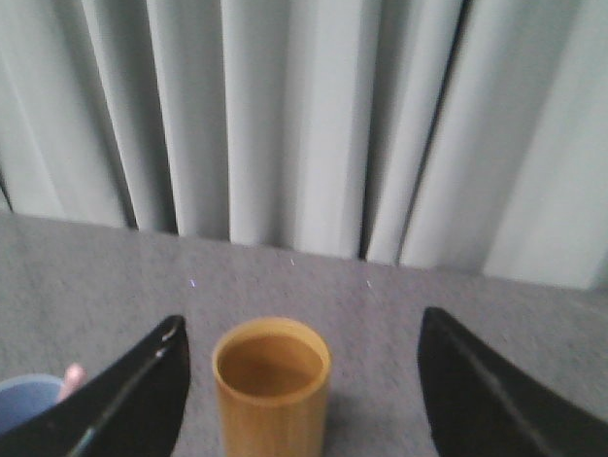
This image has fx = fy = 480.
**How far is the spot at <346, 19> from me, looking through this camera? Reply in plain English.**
Roughly 498 millimetres.

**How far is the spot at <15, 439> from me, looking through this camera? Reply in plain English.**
Roughly 67 millimetres.

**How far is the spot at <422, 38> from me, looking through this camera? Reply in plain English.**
Roughly 492 millimetres.

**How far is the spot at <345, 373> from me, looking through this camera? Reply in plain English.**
Roughly 492 millimetres.

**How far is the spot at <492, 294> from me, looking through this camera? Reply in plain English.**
Roughly 600 millimetres.

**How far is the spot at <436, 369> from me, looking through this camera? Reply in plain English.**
Roughly 103 millimetres.

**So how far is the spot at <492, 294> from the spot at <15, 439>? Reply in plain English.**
Close to 602 millimetres.

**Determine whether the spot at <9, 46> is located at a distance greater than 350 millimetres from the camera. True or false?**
true

